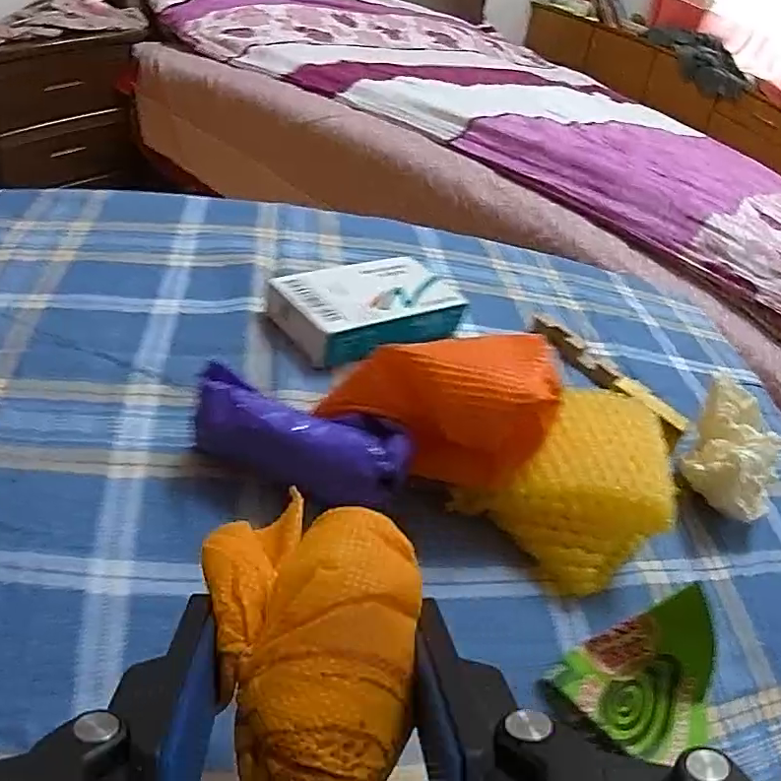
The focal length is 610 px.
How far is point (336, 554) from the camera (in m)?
0.109
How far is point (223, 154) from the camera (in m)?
1.211
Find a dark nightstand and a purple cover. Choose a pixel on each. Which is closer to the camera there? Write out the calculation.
Dark nightstand: at (45, 105), depth ≈ 124.5 cm
Purple cover: at (353, 457), depth ≈ 18.9 cm
Compare the depths: 18.9 < 124.5
Closer to the camera: purple cover
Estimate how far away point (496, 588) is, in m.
0.198
